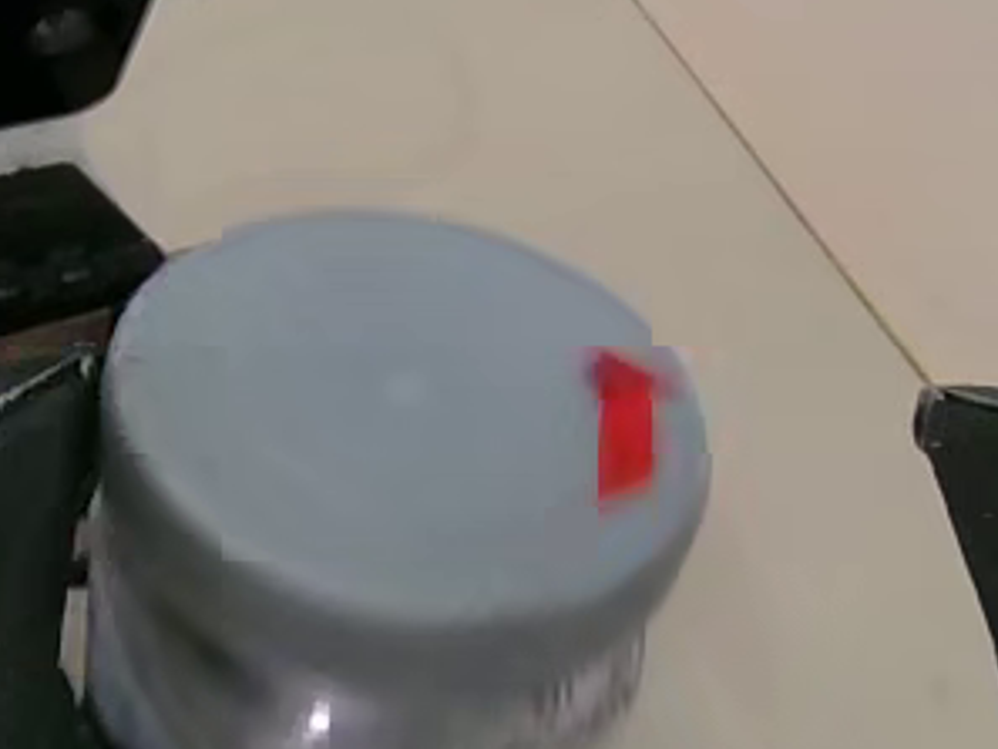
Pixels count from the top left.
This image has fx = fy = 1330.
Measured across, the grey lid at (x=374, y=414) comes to 5 centimetres.
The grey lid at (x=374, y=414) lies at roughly 10 centimetres from the camera.
